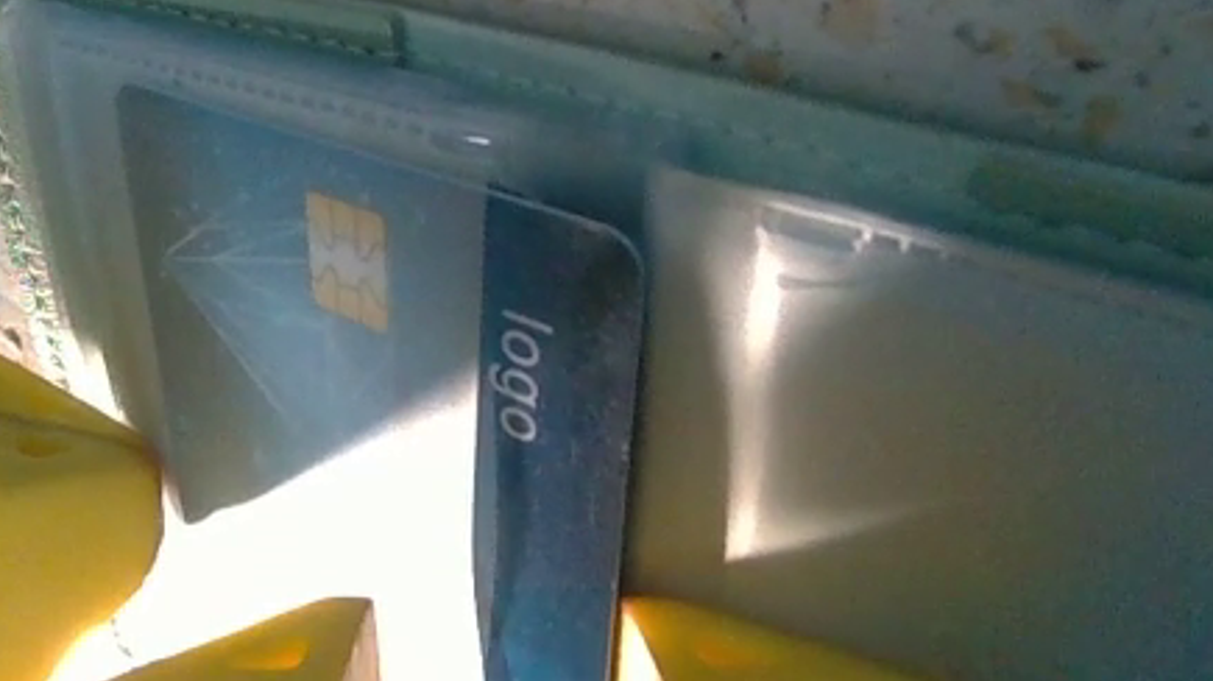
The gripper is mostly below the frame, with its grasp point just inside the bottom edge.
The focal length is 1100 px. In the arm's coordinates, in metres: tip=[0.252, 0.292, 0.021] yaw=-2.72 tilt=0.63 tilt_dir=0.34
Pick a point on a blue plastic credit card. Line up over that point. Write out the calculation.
Blue plastic credit card: pixel (545, 403)
Going straight down, the gripper lands at: (525, 622)
Error right in the picture ≈ 0.003 m
Error up in the picture ≈ 0.023 m
Picture right, in the arm's axes = (cos(yaw), sin(yaw)) = (cos(-2.72), sin(-2.72)) = (-0.912, -0.409)
Picture up, in the arm's axes = (-sin(yaw), cos(yaw)) = (0.409, -0.912)
Move = error right * picture right + error up * picture up = 0.003 * (-0.912, -0.409) + 0.023 * (0.409, -0.912) = (0.007, -0.022) m
Target = tip + move = (0.252, 0.292) + (0.007, -0.022) = (0.259, 0.270) m
Distance to move = sqrt(0.007^2 + (-0.022)^2) = 0.023 m
Already lined up (within 0.02 m)? 0.023 >= 0.02, so no
